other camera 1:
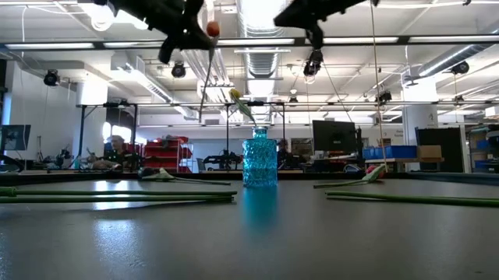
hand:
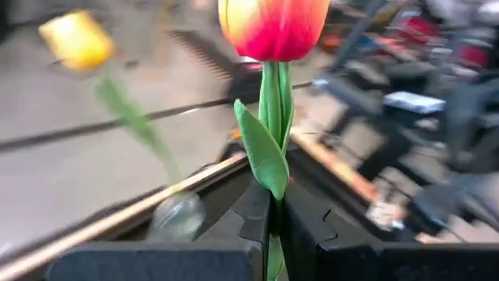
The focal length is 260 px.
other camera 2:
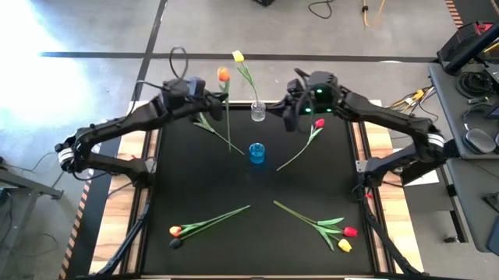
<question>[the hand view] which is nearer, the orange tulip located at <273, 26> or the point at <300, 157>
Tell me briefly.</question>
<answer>Pretty sure it's the orange tulip located at <273, 26>.</answer>
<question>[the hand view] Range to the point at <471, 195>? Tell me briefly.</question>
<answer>Looks like 87.3 cm.</answer>
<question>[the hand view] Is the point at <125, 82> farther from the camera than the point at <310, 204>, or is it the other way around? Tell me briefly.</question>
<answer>The point at <125, 82> is more distant.</answer>
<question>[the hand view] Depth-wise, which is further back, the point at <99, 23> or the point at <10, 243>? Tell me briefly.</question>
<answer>The point at <99, 23> sits farther back.</answer>
